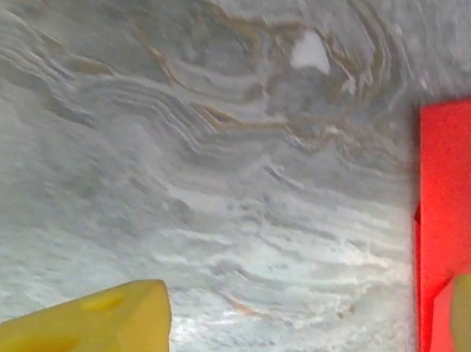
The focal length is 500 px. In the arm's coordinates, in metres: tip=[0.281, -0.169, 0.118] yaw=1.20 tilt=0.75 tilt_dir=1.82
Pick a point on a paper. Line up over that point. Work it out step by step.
Paper: at (465, 181)
Going straight down, the gripper lands at: (129, 207)
Offset right in the picture ~ 0.188 m
Offset up in the picture ~ -0.009 m, after correcting for the viewing angle (in raw pixels, the point is above the landing spot)
Picture right, in the arm's axes = (cos(yaw), sin(yaw)) = (cos(1.20), sin(1.20)) = (0.362, 0.932)
Picture up, in the arm's axes = (-sin(yaw), cos(yaw)) = (-0.932, 0.362)
Move = offset right * picture right + offset up * picture up = 0.188 * (0.362, 0.932) + (-0.009) * (-0.932, 0.362) = (0.076, 0.172) m
Target = tip + move = (0.281, -0.169) + (0.076, 0.172) = (0.357, 0.003) m
Distance to move = sqrt(0.076**2 + 0.172**2) = 0.188 m
Lined up to begin with (within 0.02 m)? 0.188 >= 0.02, so no
